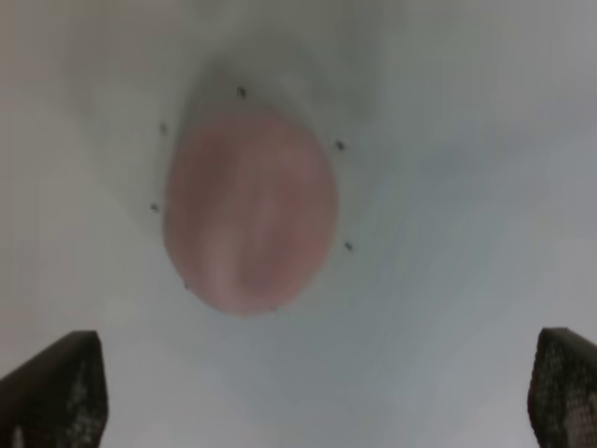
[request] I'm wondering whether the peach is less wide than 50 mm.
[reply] No.
